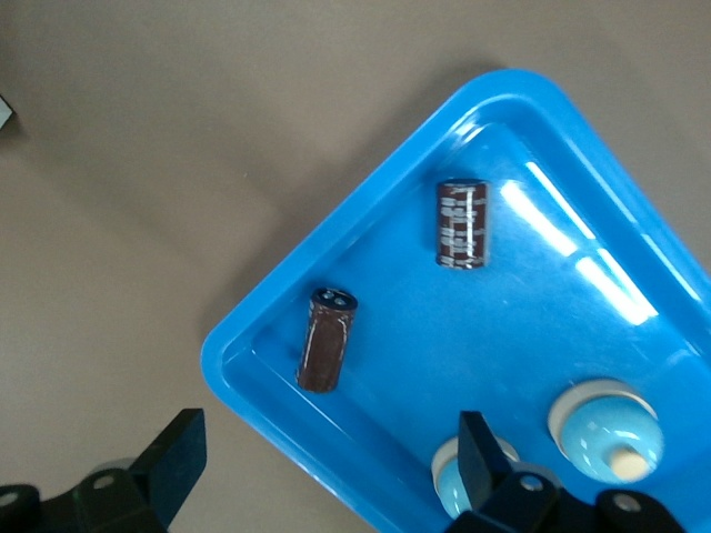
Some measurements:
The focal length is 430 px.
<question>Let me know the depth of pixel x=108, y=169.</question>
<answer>Estimated at 26.1 cm.</answer>
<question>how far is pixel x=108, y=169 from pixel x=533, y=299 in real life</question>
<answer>The distance is about 27.5 cm.</answer>
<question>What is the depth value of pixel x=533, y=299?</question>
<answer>Close to 27.0 cm.</answer>
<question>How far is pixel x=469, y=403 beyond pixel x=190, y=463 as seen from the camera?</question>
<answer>That's about 16.1 cm.</answer>
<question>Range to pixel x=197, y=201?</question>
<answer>26.4 cm.</answer>
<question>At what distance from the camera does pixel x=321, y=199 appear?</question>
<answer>Maybe 25.9 cm.</answer>
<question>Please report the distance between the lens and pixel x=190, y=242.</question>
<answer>The camera is 27.4 cm from pixel x=190, y=242.</answer>
